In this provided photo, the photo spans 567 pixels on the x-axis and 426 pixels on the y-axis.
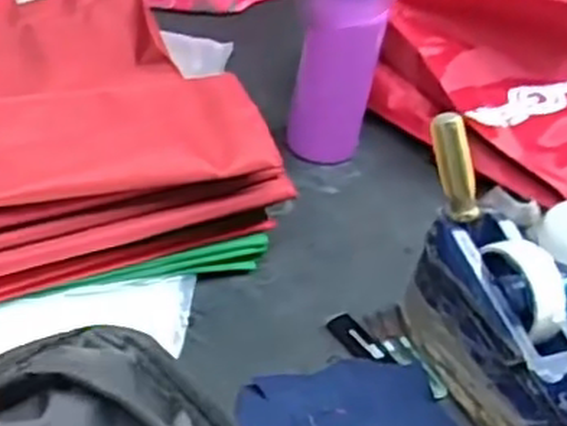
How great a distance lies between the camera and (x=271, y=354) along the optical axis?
67.0cm

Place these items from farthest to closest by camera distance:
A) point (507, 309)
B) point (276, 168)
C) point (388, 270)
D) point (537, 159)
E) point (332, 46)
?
1. point (537, 159)
2. point (332, 46)
3. point (388, 270)
4. point (276, 168)
5. point (507, 309)

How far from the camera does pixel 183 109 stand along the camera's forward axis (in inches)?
25.99

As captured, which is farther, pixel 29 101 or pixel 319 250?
pixel 319 250

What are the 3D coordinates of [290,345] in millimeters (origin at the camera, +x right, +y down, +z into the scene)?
(5, 111, 678)

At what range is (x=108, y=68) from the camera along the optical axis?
0.803m

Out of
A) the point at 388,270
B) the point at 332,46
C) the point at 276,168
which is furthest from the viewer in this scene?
the point at 332,46

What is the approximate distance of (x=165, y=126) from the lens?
0.648m

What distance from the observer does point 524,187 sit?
0.841 m

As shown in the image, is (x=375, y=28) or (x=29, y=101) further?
(x=375, y=28)

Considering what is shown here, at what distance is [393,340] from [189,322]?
0.567 feet

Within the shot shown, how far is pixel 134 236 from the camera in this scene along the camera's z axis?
660 mm

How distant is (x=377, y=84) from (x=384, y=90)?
1.1 cm

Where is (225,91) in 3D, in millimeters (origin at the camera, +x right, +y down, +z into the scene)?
(-49, -102, 686)

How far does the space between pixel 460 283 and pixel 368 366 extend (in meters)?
0.097

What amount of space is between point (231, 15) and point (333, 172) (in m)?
0.390

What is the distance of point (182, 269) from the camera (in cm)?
69.7

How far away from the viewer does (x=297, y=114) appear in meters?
0.877

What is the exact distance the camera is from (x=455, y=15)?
1082mm

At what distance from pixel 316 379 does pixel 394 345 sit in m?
0.088

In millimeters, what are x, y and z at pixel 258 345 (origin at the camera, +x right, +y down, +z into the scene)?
(-21, 111, 675)

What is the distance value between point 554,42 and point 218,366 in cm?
65.5

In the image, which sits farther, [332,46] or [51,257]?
[332,46]
